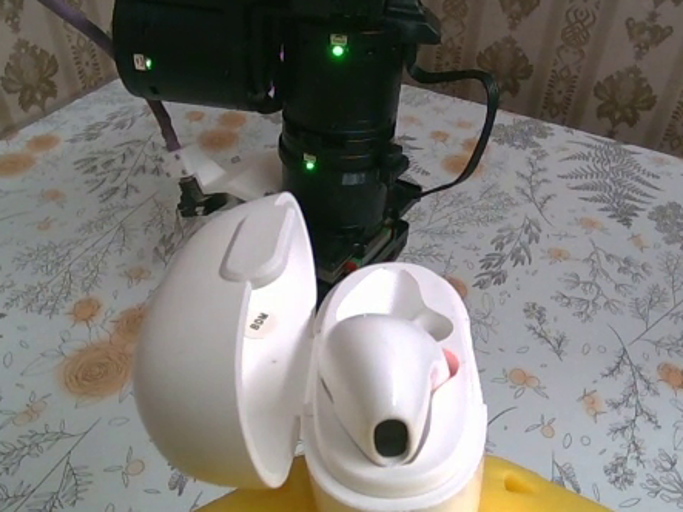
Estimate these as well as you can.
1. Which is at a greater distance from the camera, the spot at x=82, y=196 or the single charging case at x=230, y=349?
the spot at x=82, y=196
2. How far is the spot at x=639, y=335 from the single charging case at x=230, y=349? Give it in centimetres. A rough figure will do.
42 centimetres
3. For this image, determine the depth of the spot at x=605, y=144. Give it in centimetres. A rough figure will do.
62 centimetres
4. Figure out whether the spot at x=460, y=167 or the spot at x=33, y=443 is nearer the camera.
the spot at x=33, y=443
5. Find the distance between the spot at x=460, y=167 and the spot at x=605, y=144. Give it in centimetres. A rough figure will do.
17 centimetres
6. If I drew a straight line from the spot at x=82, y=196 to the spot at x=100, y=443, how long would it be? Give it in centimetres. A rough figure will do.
25 centimetres
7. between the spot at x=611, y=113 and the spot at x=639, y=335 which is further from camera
the spot at x=611, y=113
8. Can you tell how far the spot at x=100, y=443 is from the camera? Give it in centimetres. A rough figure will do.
34 centimetres
